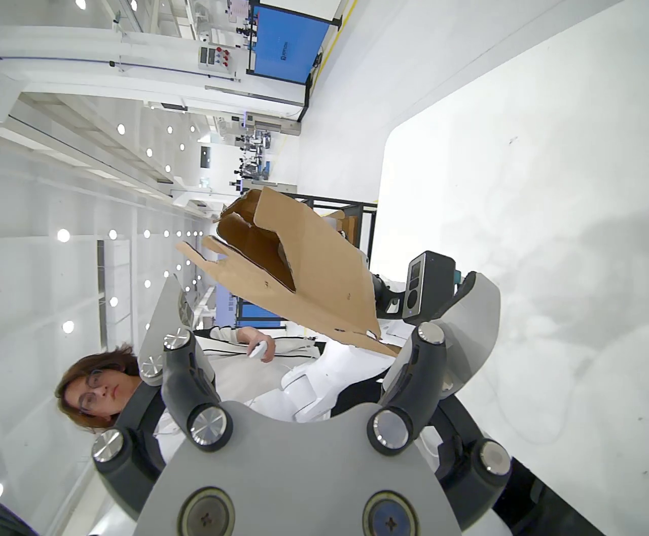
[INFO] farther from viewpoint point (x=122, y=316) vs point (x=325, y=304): point (x=122, y=316)
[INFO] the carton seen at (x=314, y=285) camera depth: 0.18 m
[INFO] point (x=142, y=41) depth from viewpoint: 3.07 m
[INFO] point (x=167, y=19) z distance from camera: 3.99 m
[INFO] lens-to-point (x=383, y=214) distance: 0.72 m
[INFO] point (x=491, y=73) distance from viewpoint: 0.39 m
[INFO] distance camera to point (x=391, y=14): 1.95 m
